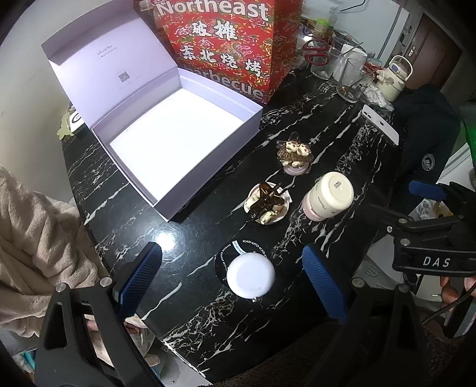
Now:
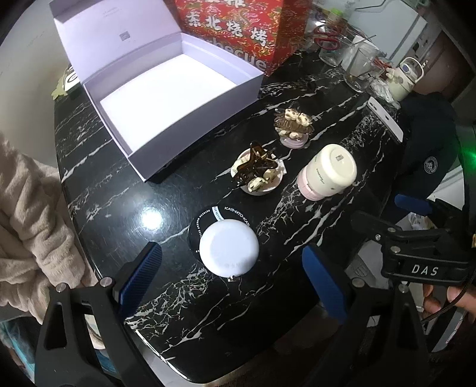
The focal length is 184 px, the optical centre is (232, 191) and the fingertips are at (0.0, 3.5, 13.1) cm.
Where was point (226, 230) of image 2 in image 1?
[248, 262]
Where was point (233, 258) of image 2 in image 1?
[255, 284]
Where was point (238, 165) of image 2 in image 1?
[250, 204]
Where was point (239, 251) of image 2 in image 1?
[260, 278]
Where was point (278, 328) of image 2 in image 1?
[296, 334]
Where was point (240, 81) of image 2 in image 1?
[243, 117]
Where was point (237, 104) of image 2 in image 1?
[242, 141]
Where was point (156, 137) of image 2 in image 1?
[176, 185]
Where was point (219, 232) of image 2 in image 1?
[242, 264]
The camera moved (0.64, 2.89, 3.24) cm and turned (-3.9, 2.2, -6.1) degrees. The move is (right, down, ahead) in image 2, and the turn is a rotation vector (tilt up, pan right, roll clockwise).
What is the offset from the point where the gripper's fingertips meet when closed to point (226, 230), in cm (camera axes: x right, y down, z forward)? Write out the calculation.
Same point in image 1: (248, 262)
Lens distortion: too large to triangulate
Estimated depth ~ 14.5 cm
Right of the camera = (x - centre x) * depth / focal length = (226 - 232) * 14.5 / 184 = -0.5 cm
Down from the camera = (y - centre y) * depth / focal length = (230 - 191) * 14.5 / 184 = 3.1 cm
Offset = (right, down, depth) - fingertips = (-0.5, 3.1, 14.5) - (0.0, 3.5, 13.1) = (-0.5, -0.4, 1.4) cm
Between the fingers? maybe
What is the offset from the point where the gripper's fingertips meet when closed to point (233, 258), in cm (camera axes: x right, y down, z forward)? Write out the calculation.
Same point in image 1: (255, 284)
Lens distortion: too large to triangulate
Estimated depth ~ 13.7 cm
Right of the camera ~ 0.0 cm
Down from the camera ~ 5.3 cm
Offset = (right, down, depth) - fingertips = (0.0, 5.3, 13.7) - (0.0, 3.5, 13.1) = (0.0, 1.8, 0.6) cm
Between the fingers? no
